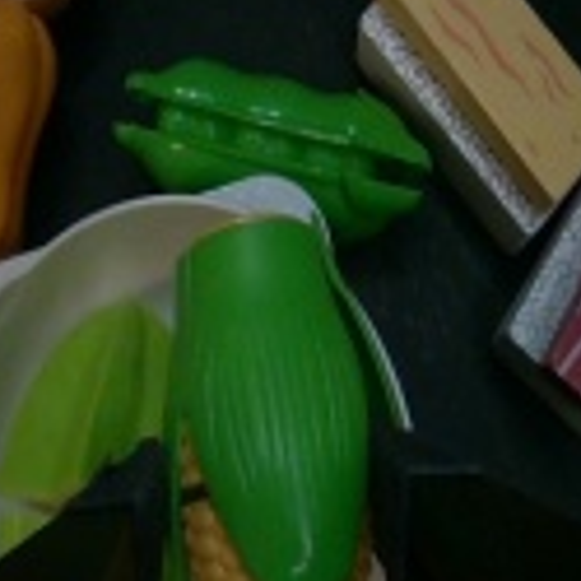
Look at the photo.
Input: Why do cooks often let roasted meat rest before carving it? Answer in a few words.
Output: To keep it juicy
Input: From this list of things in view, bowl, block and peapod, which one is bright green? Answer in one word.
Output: Peapod
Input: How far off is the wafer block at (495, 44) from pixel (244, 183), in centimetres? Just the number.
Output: 7.9
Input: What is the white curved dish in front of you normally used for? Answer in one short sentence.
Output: It is normally used for holding or serving food.
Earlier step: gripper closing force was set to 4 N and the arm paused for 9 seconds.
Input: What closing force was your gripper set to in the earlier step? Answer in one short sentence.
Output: The gripper closing force was set to 4 N.
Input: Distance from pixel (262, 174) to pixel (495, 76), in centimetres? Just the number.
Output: 7.1
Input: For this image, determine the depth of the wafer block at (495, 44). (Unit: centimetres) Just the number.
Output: 22.4
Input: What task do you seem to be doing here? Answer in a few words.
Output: Moving toy corn by a bowl
